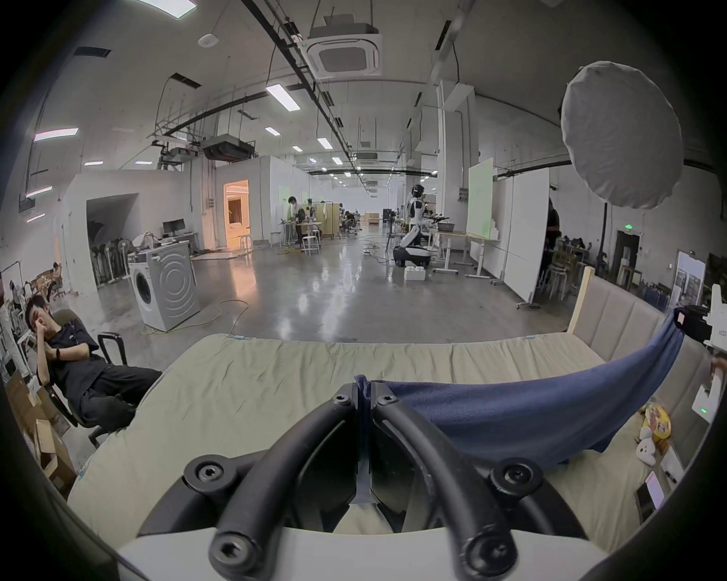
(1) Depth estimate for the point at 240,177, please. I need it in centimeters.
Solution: Seen from the camera, the point at 240,177 lies at a depth of 558.0 cm.
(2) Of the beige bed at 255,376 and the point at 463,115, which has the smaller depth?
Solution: In the depth comparison of the beige bed at 255,376 and the point at 463,115, the closer one is the beige bed at 255,376.
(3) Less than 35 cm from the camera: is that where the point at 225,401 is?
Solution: Nope
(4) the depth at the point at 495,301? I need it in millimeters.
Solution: The point at 495,301 appears at a camera distance of 2525 mm.
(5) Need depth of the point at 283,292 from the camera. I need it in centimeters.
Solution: In camera coordinates, the point at 283,292 has a depth of 280.4 cm.
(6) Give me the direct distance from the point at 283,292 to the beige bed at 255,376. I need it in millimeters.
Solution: A straight line from the point at 283,292 to the beige bed at 255,376 would be 2280 mm long.
